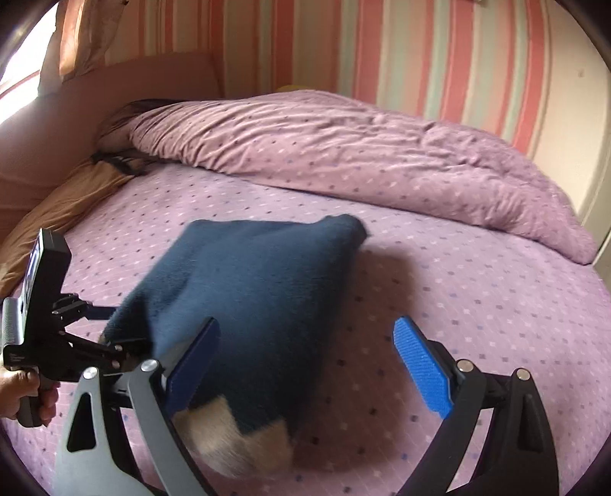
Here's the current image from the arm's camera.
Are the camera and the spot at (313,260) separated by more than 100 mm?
Yes
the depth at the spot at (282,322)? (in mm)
The depth is 196 mm.
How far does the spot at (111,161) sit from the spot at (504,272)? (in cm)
Roughly 130.2 cm.
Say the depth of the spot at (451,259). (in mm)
It's roughly 378 mm from the lens.
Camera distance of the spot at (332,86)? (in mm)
The camera is 1153 mm from the spot at (332,86).
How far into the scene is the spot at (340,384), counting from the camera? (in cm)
Maybe 22.6 cm.
